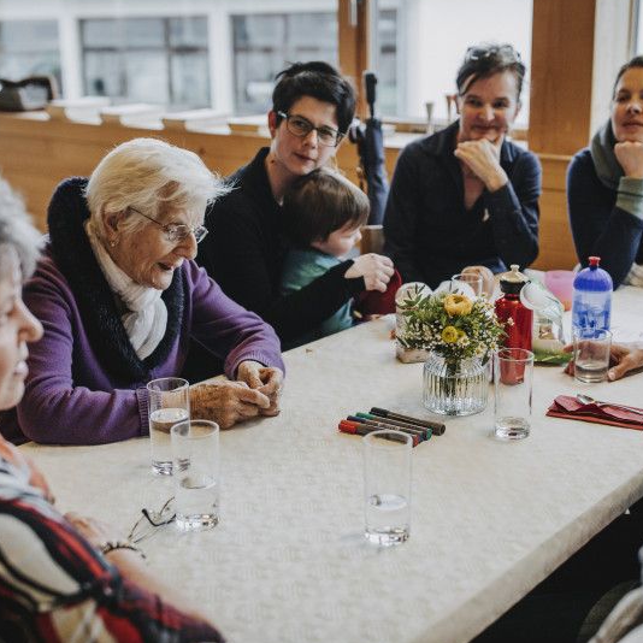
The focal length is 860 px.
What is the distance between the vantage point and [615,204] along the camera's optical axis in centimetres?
264

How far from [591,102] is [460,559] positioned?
2.45 meters

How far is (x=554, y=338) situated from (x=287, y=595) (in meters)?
1.07

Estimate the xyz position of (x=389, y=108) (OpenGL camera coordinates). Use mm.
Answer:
(339, 1060, -4288)

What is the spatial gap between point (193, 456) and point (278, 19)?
154 inches

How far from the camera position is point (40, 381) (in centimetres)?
156

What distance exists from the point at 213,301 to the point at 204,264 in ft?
1.46

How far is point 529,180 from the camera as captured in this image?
9.22ft

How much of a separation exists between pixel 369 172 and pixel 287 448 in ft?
6.32

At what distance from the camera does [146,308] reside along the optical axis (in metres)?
1.82

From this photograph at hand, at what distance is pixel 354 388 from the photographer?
71.2 inches

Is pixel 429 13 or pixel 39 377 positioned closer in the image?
pixel 39 377

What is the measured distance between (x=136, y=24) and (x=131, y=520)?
4.85m

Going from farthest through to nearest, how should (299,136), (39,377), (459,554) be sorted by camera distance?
(299,136) > (39,377) > (459,554)

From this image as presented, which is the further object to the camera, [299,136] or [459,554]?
[299,136]

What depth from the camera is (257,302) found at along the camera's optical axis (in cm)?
232

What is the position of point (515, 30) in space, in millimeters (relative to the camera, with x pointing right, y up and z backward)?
(827, 1237, -3653)

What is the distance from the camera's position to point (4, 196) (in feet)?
2.97

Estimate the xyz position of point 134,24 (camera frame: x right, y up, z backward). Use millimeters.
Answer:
(-1209, 1916, -5530)

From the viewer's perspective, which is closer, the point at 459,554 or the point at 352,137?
the point at 459,554

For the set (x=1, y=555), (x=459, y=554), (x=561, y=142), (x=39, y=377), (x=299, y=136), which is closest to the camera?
(x=1, y=555)

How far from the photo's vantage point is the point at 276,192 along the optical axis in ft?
8.26

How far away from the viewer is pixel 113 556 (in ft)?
3.67
